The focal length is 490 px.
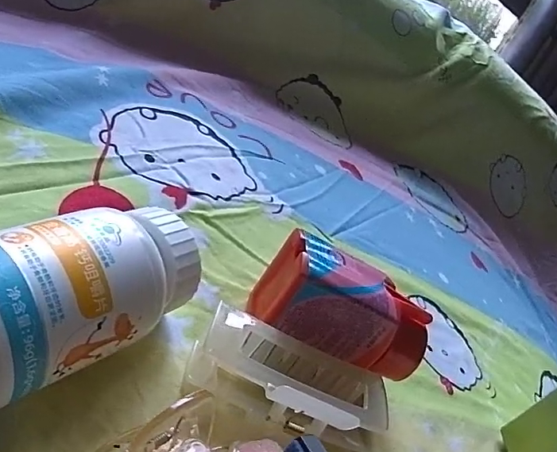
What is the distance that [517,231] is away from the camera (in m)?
0.629

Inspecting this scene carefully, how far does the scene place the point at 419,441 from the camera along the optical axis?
0.233m

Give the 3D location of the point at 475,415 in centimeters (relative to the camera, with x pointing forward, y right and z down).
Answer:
(28.2, 13.4, 11.1)

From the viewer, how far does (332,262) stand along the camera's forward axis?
21.0cm

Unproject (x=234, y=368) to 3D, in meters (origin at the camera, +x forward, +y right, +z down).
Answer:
(0.167, -0.015, 0.050)

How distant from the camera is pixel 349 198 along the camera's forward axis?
0.401 m

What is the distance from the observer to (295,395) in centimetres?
16.9

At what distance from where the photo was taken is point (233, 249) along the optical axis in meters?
0.259

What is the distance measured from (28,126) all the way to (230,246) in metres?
0.134

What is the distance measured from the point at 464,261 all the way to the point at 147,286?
37.8 cm

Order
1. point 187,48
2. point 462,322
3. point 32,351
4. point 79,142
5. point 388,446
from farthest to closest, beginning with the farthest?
point 187,48 → point 462,322 → point 79,142 → point 388,446 → point 32,351

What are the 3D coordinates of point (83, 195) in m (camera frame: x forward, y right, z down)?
(0.228, -0.094, -0.017)

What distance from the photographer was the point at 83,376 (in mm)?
154

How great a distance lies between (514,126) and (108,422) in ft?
2.144

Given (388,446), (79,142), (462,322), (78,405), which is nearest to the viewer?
(78,405)

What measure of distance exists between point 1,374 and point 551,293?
2.267ft

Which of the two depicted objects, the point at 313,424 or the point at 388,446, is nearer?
the point at 313,424

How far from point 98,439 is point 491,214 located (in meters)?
0.585

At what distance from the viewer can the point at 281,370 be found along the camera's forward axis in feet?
0.586

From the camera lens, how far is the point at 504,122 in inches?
24.34

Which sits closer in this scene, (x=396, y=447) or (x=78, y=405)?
(x=78, y=405)

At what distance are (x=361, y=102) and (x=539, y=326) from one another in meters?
0.319

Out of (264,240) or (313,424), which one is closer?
(313,424)
